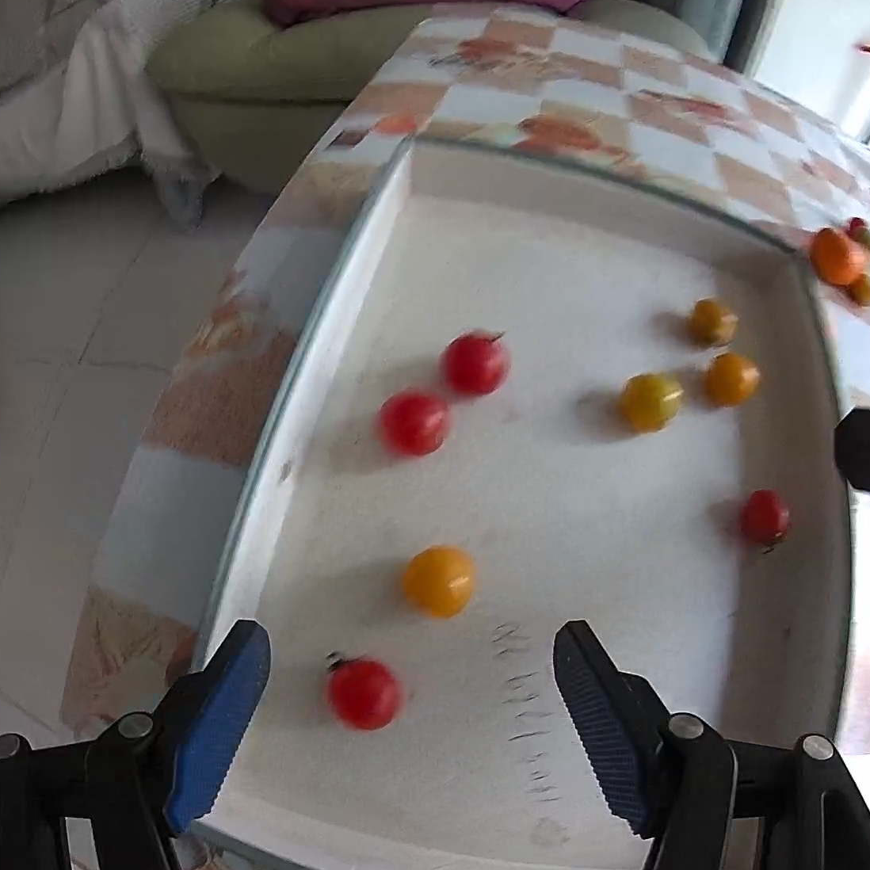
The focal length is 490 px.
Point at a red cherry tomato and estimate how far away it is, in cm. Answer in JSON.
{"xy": [413, 421], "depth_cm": 15.4}
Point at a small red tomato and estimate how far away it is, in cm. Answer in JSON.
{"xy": [475, 360], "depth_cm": 15.9}
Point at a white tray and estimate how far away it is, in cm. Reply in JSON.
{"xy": [575, 517], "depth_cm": 16.0}
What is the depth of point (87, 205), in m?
1.072
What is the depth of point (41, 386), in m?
0.880
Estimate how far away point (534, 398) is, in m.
0.175
